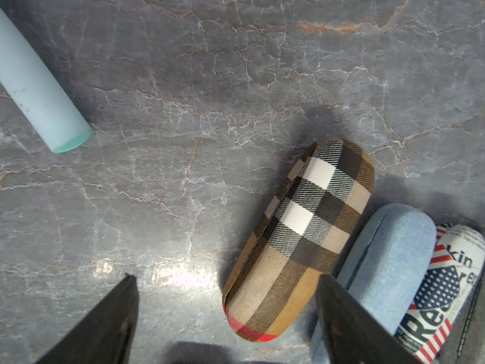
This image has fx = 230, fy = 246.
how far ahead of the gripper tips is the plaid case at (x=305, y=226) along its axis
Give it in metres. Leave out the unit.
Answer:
0.055
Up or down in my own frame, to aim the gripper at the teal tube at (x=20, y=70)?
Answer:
up
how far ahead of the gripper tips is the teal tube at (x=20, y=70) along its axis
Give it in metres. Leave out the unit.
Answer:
0.067
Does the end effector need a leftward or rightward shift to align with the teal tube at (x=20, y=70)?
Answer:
left
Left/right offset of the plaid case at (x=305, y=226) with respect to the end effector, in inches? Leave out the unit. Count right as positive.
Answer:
2.2
